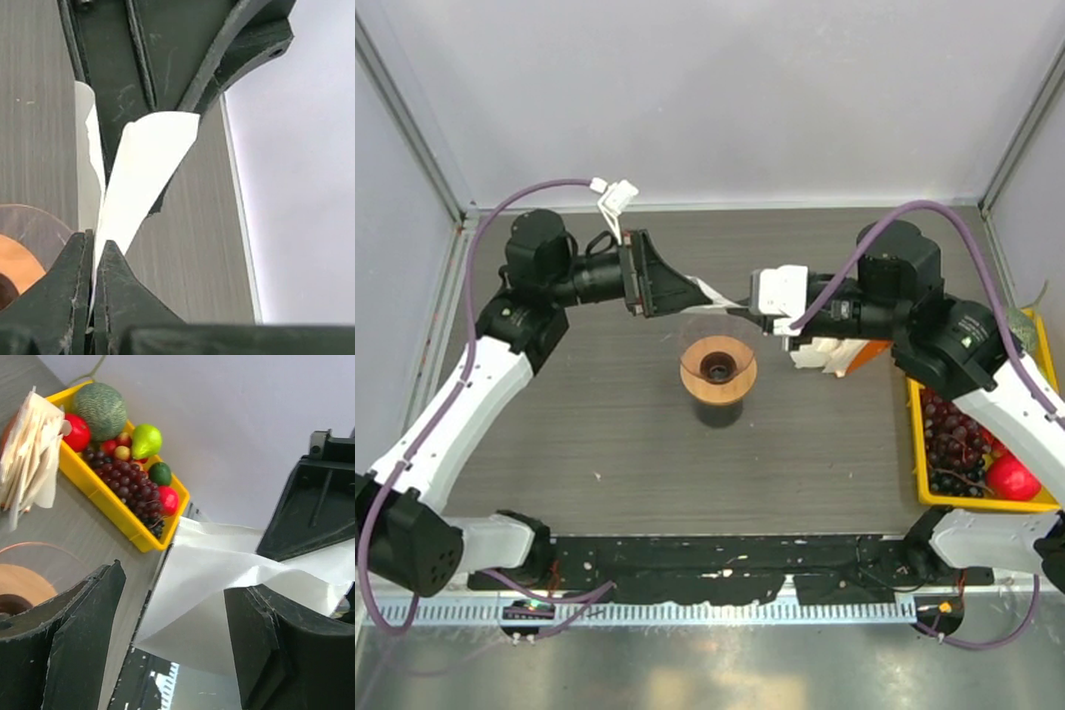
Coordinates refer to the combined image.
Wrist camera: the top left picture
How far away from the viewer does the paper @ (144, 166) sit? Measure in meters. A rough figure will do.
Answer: 0.16 meters
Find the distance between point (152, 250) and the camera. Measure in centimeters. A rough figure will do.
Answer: 66 centimeters
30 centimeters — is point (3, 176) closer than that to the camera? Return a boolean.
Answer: false
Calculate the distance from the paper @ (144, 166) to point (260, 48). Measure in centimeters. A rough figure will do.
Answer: 11 centimeters
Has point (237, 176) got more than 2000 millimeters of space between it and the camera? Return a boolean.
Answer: false
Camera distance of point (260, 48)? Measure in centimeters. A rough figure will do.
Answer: 24 centimeters
